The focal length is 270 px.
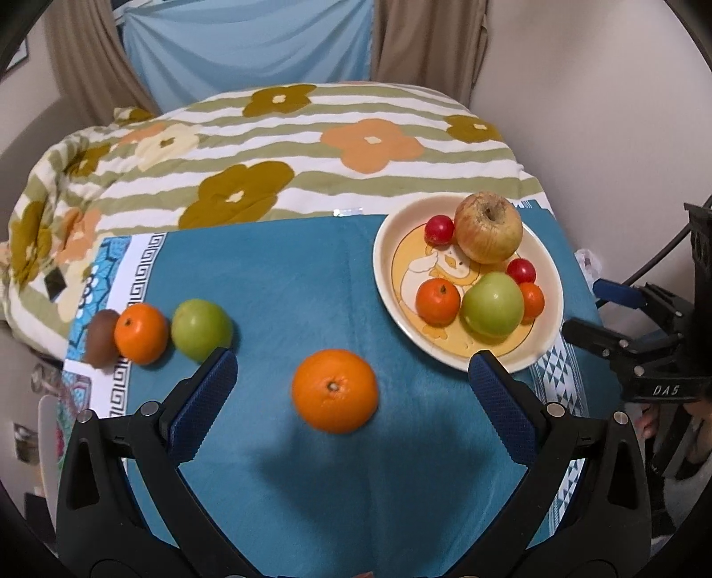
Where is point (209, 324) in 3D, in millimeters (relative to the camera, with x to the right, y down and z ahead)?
(-110, 40, 185)

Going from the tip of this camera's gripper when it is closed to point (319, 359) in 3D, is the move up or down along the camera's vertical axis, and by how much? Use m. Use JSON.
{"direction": "down", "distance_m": 0.023}

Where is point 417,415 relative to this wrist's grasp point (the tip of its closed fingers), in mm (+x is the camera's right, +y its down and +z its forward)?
(50, 78, 60)

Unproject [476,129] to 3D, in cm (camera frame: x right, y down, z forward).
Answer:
(42.0, -49.3, 78.9)

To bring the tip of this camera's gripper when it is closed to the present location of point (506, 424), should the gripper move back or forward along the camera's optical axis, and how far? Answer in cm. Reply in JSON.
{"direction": "back", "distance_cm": 6.0}

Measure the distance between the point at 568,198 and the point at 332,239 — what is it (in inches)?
34.21

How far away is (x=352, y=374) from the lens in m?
0.17

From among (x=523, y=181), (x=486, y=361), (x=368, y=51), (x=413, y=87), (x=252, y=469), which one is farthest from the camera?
(x=368, y=51)

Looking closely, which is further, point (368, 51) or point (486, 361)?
point (368, 51)

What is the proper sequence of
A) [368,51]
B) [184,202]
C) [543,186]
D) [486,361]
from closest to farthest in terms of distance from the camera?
1. [486,361]
2. [184,202]
3. [543,186]
4. [368,51]

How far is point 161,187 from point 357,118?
25.08 inches

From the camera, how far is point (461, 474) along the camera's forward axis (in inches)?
6.33

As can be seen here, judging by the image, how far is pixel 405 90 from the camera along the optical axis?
924 millimetres

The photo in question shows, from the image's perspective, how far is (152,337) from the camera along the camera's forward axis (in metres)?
0.18

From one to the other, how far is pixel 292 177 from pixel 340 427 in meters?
0.58

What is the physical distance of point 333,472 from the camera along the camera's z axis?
16.3 centimetres

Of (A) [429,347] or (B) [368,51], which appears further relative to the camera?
(B) [368,51]

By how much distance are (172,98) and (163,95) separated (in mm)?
60

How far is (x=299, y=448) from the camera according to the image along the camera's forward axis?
17.3cm

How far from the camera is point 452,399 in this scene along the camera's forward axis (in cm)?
19.7

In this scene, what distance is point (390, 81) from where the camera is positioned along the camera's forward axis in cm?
110.7

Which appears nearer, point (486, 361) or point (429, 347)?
point (486, 361)

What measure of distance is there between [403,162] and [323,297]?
55.2 cm

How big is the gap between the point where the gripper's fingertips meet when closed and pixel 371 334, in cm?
10.0

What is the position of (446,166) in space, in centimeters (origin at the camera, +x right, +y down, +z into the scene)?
(24.5, -28.3, 67.1)

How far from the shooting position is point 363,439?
0.587 ft

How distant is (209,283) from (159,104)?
1.55m
